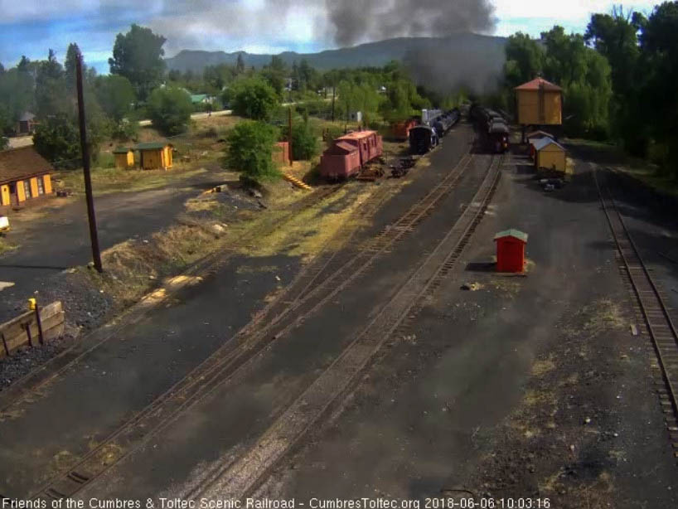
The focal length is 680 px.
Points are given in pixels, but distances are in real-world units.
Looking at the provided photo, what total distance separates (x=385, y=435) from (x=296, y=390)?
99.6 inches

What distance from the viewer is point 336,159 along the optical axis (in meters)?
39.8

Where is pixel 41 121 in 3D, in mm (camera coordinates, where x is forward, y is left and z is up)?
(46938, 20528, 9191)

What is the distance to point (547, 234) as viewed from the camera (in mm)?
26547

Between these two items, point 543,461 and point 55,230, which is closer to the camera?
point 543,461

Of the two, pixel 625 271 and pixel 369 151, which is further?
pixel 369 151

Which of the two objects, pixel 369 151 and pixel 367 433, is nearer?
pixel 367 433

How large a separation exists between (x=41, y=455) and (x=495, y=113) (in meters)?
56.9

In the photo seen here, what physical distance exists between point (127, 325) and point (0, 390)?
4065 mm

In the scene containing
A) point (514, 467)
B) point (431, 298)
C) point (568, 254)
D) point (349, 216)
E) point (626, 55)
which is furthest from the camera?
point (626, 55)

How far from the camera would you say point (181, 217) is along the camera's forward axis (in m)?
28.6

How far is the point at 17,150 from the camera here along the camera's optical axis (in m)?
33.9

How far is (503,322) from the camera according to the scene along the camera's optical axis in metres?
17.4

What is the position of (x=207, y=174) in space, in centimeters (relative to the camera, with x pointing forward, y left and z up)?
(4297, 831, 506)

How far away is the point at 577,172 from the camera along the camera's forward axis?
140 ft

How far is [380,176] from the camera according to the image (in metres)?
42.0

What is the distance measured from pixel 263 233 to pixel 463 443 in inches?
691

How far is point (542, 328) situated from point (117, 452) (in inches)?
410

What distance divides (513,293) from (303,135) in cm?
3167

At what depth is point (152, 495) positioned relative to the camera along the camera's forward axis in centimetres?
1041

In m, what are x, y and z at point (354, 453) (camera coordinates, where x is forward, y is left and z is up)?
(11.45, -0.26, -3.34)

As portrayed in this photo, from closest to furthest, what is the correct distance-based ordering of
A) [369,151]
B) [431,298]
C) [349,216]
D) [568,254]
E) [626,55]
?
[431,298]
[568,254]
[349,216]
[369,151]
[626,55]

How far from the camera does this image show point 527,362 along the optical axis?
1493 centimetres
